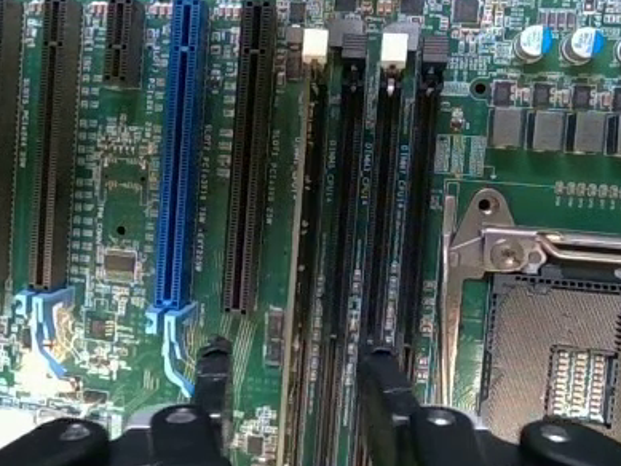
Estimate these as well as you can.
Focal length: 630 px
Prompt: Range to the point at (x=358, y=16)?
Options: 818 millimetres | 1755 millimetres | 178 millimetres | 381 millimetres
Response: 178 millimetres

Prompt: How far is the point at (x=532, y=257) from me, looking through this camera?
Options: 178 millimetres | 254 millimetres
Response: 178 millimetres

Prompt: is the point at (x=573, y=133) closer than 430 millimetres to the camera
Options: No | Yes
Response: Yes

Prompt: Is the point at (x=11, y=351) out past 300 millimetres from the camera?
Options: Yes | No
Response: No

